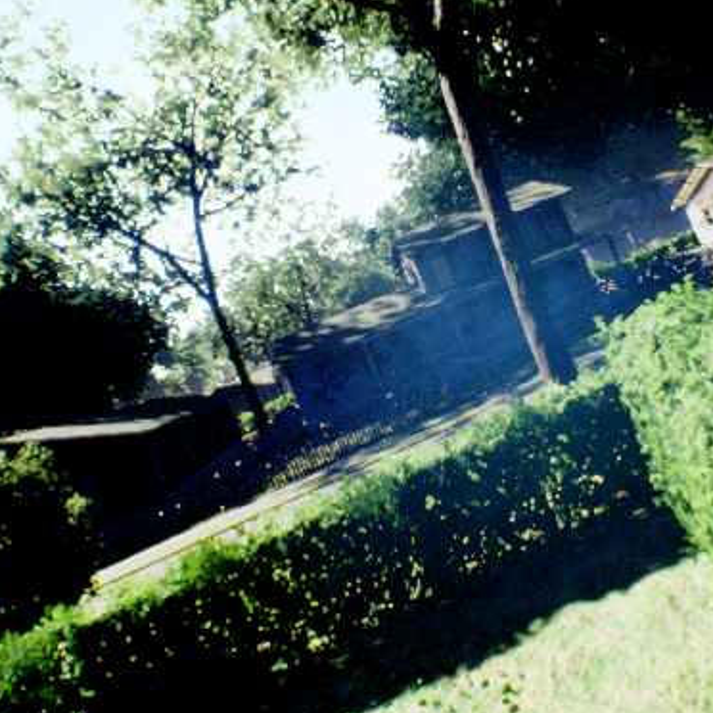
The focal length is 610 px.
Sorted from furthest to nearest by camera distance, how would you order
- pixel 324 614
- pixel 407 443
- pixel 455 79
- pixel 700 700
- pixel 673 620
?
1. pixel 407 443
2. pixel 455 79
3. pixel 324 614
4. pixel 673 620
5. pixel 700 700

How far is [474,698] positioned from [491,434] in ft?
12.1

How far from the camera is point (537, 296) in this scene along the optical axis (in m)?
12.9

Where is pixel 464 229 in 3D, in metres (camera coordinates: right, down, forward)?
(6.91, -8.09, 37.53)

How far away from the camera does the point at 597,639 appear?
708cm

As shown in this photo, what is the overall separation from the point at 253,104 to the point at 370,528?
1516 inches

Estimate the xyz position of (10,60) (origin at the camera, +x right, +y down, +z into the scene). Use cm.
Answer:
(-1877, -1643, 3510)

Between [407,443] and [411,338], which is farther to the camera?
[411,338]

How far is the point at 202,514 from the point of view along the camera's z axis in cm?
2709

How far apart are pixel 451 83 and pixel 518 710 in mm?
11540

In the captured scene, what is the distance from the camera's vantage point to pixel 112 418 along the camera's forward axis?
37.5 meters

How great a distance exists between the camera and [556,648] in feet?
23.9

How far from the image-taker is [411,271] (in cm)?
4332

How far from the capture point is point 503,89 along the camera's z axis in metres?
24.0

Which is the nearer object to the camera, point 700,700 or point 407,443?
point 700,700

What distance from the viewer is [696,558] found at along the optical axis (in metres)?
7.26

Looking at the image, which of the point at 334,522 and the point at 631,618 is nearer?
the point at 631,618

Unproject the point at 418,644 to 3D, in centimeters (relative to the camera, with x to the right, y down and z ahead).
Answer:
(93, 397, 899)

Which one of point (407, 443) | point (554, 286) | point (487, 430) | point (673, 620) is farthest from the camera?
point (554, 286)

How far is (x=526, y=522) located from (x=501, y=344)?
1047 inches

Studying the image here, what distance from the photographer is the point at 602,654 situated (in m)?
6.79

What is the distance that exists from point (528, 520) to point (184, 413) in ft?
100

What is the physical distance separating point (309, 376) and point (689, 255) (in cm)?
2356
